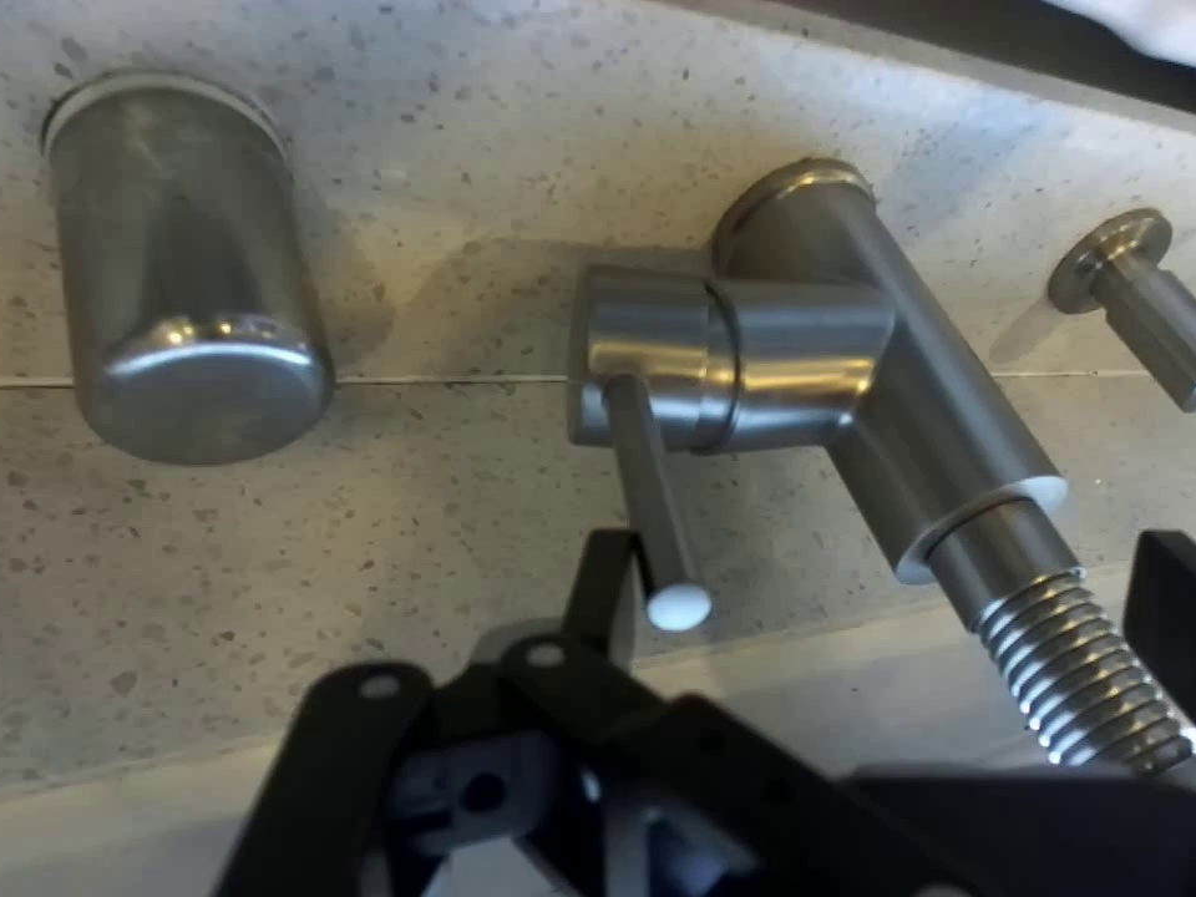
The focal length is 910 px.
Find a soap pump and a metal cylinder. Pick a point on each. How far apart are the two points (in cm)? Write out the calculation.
Soap pump: pixel (1169, 324), depth ~ 34.1 cm
Metal cylinder: pixel (196, 273), depth ~ 16.0 cm
Difference across the image ~ 26.3 cm
Depth difference = 34.1 - 16.0 = 18.1 cm
Distance = sqrt(difference across the image**2 + depth difference**2) = sqrt(26.3**2 + 18.1**2) = 31.9 cm
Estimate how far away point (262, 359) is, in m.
0.16
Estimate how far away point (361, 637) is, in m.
0.22
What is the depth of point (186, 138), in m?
0.17
